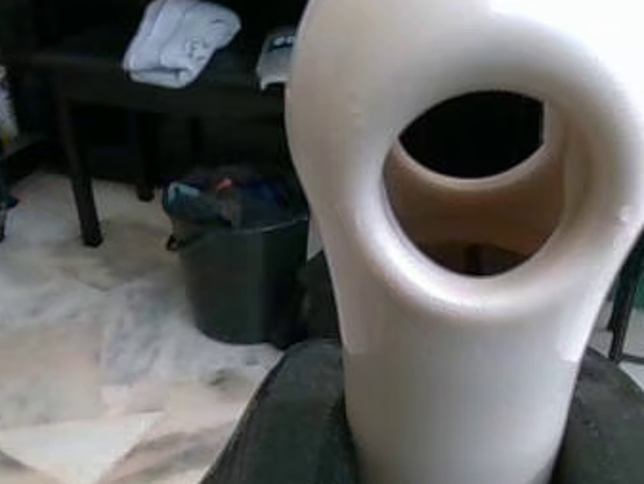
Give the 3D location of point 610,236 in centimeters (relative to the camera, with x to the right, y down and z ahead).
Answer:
(2.3, 0.0, 6.0)

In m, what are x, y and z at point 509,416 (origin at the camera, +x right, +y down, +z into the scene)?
(0.015, 0.014, 0.061)

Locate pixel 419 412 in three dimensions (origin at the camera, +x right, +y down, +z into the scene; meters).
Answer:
(0.008, 0.014, 0.063)

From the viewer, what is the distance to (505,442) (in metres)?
0.062

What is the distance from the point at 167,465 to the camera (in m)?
1.143

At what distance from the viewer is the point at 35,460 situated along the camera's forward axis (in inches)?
45.36

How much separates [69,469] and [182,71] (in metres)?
0.701

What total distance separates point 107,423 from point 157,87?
0.605m

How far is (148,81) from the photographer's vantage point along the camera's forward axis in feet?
4.705

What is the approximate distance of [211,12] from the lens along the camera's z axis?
1486 mm

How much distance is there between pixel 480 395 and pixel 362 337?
0.43 inches

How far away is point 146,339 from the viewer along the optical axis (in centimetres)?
141.9

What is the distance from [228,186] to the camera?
1.385m

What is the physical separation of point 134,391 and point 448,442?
1.291m

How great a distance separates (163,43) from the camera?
4.681ft

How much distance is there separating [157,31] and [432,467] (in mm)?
1459

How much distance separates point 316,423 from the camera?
69mm
